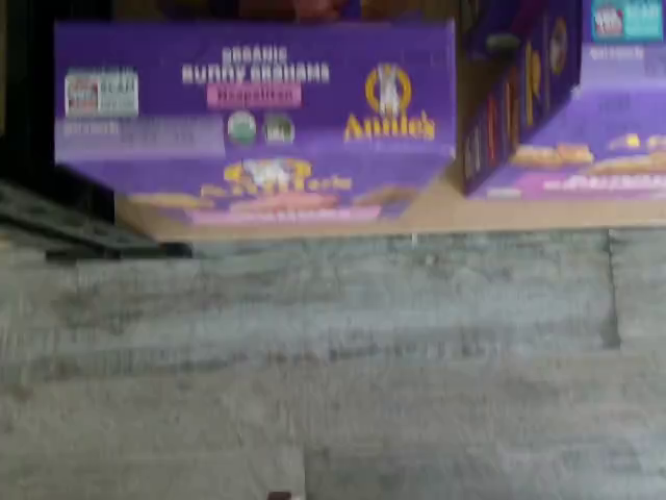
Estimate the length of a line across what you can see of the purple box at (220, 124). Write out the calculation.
True size ≈ 13.5 cm
Endpoints: (55, 124), (455, 124)
Size in the image = 455 − 55 = 400 px
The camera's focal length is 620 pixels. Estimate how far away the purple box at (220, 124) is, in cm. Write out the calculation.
Distance = focal length × true size ÷ size in the image = 620 × 13.5 ÷ 400 = 20.9 cm
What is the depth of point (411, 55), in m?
0.216
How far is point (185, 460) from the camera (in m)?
0.467
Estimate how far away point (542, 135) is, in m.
0.270
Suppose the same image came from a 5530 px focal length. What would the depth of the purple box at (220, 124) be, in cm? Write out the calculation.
Distance = focal length × true size ÷ size in the image = 5530 × 13.5 ÷ 400 = 186.6 cm
